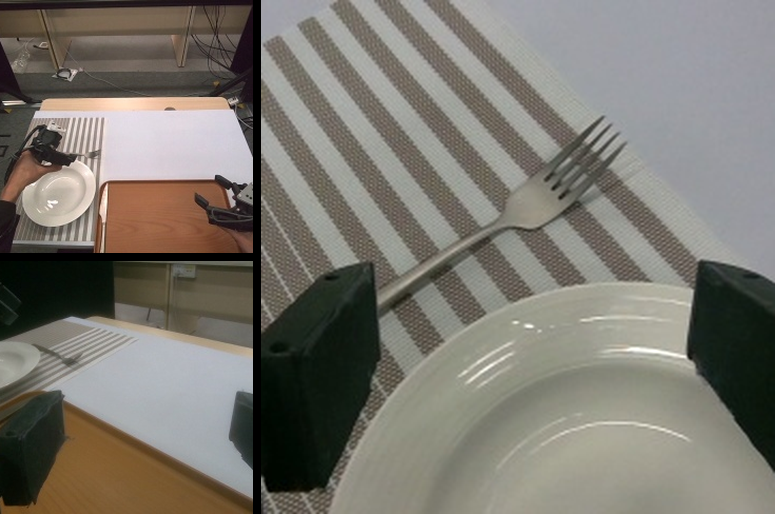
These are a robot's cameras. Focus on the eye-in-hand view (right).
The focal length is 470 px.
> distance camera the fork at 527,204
About 23.5 cm
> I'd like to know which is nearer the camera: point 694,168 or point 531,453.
Point 531,453
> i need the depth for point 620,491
About 18.6 cm
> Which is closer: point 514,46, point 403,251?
Point 403,251
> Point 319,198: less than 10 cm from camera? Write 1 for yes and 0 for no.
0
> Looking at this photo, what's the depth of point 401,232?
About 23.4 cm
